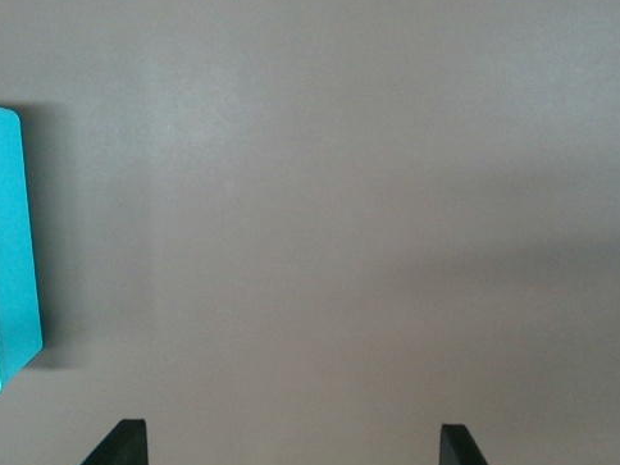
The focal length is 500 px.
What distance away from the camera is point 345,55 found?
1.849 feet

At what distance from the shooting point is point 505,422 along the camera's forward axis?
2.061 feet

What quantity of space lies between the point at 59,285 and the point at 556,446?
26.74 inches

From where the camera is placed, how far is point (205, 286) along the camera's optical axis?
2.025ft

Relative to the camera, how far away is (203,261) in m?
0.612

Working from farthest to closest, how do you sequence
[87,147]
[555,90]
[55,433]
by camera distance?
[55,433] → [87,147] → [555,90]

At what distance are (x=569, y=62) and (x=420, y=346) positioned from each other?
1.215 feet

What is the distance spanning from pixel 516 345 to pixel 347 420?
238mm

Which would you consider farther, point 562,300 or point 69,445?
point 69,445

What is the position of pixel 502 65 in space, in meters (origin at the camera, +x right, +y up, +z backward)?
(0.215, 0.185, -0.556)

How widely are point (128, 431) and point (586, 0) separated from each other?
61.5cm

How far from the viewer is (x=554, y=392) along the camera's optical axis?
0.618 meters

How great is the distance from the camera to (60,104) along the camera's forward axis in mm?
590

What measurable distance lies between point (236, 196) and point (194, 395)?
268 mm

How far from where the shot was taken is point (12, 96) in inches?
23.27

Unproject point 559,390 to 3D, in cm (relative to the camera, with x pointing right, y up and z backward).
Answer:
(32.2, -20.4, -61.7)

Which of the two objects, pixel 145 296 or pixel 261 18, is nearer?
pixel 261 18

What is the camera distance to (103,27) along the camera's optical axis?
1.878 feet

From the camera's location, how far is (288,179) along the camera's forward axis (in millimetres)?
590

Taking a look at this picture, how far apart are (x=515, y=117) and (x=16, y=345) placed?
64.0cm

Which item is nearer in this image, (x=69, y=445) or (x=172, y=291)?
(x=172, y=291)

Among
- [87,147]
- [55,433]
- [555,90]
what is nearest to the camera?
[555,90]

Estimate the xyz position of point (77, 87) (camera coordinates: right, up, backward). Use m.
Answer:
(-0.266, 0.165, -0.585)
